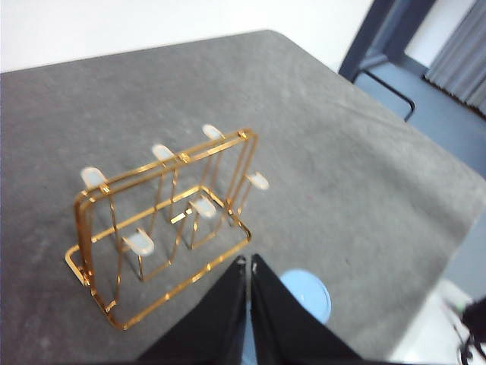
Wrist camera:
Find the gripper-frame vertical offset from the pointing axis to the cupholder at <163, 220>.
0.167 m down.
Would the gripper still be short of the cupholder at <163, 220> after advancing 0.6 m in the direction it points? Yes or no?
No.
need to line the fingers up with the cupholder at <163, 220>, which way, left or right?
Left.
